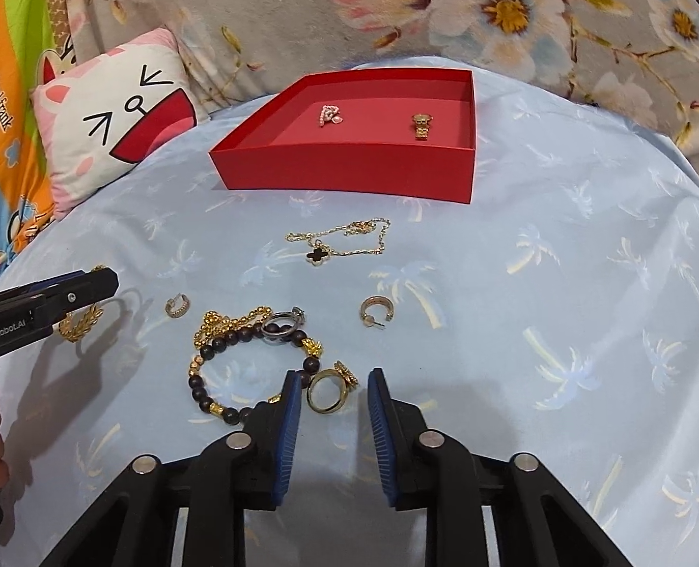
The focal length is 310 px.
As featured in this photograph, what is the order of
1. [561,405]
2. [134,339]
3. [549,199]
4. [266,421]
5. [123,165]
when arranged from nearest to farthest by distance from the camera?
[266,421] < [561,405] < [134,339] < [549,199] < [123,165]

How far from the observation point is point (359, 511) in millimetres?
97

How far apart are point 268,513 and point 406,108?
42.8 cm

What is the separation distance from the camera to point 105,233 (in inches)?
11.60

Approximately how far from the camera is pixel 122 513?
43mm

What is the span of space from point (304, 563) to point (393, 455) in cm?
6.8

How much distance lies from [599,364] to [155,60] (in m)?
0.783

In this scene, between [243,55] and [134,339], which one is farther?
[243,55]

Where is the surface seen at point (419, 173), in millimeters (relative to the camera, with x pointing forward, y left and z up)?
(224, -53, 83)

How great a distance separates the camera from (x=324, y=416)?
0.419 feet

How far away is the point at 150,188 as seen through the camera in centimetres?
36.6

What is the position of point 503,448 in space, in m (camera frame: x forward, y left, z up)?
(0.106, -0.065, -0.067)

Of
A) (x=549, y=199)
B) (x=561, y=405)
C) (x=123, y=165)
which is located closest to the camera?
(x=561, y=405)

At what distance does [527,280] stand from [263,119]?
1.089 ft

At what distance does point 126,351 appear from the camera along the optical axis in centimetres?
16.5

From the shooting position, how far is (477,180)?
25.2 centimetres

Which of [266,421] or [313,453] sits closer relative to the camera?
[266,421]

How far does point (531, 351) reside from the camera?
0.136 meters

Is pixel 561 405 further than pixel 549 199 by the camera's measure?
No

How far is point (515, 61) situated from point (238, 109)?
49.3cm

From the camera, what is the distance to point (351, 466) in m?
0.111

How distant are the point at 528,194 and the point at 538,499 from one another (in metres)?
0.243

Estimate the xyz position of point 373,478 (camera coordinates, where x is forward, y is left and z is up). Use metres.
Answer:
(0.106, -0.010, -0.076)
